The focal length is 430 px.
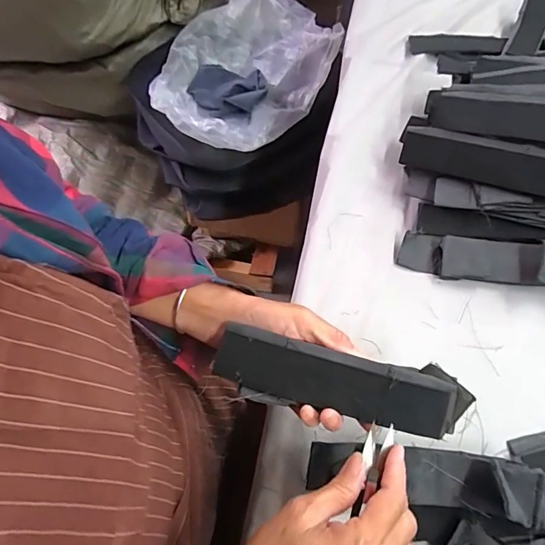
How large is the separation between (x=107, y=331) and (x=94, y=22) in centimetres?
98.4

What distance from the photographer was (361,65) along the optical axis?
661 mm

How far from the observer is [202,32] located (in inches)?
40.11

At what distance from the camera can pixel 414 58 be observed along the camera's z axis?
0.664 metres

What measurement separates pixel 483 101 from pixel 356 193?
169 mm

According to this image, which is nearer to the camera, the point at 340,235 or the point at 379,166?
the point at 340,235

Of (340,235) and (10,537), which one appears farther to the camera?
(340,235)

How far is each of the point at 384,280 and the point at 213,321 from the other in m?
0.218

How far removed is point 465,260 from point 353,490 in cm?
29.2

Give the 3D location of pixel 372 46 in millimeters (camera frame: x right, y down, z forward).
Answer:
(159, -355, 686)

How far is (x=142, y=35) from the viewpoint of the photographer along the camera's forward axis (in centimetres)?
112.1

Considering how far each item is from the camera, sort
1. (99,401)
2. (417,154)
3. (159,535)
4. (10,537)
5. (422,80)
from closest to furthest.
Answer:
(10,537)
(99,401)
(159,535)
(417,154)
(422,80)

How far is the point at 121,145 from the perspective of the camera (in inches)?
57.85

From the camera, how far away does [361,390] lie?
31.6 centimetres

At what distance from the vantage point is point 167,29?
1.144m

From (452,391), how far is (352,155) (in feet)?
1.162

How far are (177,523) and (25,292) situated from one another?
24.6cm

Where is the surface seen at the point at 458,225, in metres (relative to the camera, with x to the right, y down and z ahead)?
(0.215, -0.054, 0.485)

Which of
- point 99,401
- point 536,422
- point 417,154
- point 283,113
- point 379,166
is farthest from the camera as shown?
point 283,113

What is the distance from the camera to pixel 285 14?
1.013m

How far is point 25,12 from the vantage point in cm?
97.1

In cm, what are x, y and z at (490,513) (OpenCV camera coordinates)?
(18.4, 20.3, 34.1)

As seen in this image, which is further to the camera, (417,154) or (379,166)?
(379,166)
